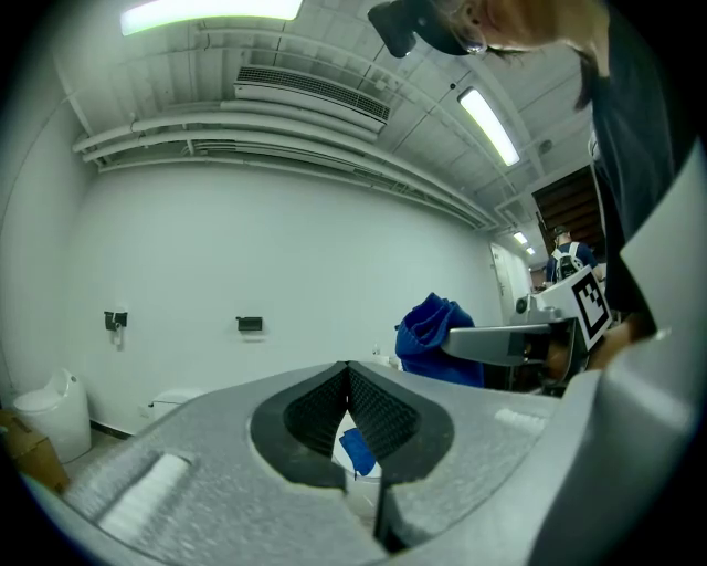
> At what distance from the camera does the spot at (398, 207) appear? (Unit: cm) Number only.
199
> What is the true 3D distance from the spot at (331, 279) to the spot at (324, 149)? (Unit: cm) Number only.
117
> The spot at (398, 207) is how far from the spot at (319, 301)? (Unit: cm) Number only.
155
